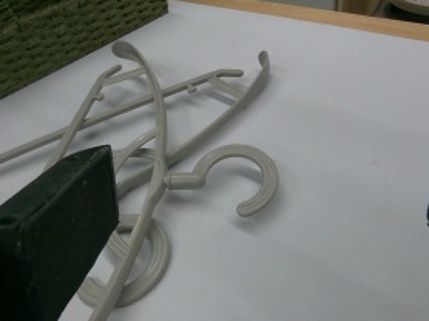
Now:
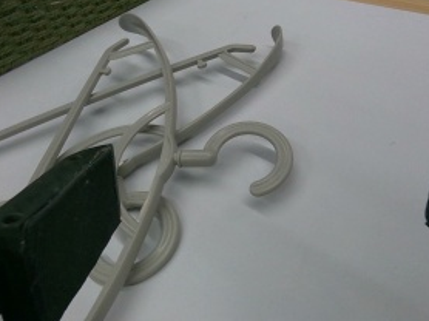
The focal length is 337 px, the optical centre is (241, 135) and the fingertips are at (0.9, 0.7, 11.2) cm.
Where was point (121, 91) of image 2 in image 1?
[113, 116]
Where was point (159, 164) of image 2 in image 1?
[150, 187]
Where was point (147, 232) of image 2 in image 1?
[137, 253]
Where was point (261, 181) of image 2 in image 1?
[248, 201]
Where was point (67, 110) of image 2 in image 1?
[61, 135]
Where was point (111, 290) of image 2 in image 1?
[103, 311]
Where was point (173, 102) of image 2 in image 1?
[163, 126]
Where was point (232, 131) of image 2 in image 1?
[220, 154]
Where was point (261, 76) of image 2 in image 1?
[249, 99]
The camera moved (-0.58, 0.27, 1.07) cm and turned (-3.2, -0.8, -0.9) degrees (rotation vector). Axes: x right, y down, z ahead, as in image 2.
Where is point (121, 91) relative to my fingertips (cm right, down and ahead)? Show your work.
In image 1: (113, 116)
Lens distortion: small
Without the rotation = (113, 116) rotated by (3.2, 0.8, 0.9) degrees = (118, 95)
Parallax in y = 95 − 91 = 4 px, too small to triangulate
Estimated depth ≈ 32.1 cm
Right of the camera = (x − centre x) × depth / focal length = (121 − 241) × 32.1 / 337 = -11.4 cm
Down from the camera = (y − centre y) × depth / focal length = (91 − 135) × 32.1 / 337 = -4.2 cm
From the fingertips = (right, down, depth) − fingertips = (-11.4, -4.2, 32.1) − (0.9, 0.7, 11.2) = (-12.3, -4.9, 20.9) cm
Between the fingers? no
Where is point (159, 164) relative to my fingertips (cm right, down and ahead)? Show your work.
In image 1: (150, 187)
Lens distortion: small
Without the rotation = (150, 187) rotated by (3.2, 0.8, 0.9) degrees = (155, 166)
Parallax in x = 155 − 159 = -4 px, too small to triangulate
Estimated depth ≈ 23.9 cm
Right of the camera = (x − centre x) × depth / focal length = (159 − 241) × 23.9 / 337 = -5.8 cm
Down from the camera = (y − centre y) × depth / focal length = (164 − 135) × 23.9 / 337 = 2.1 cm
From the fingertips = (right, down, depth) − fingertips = (-5.8, 2.1, 23.9) − (0.9, 0.7, 11.2) = (-6.7, 1.4, 12.7) cm
Between the fingers? no
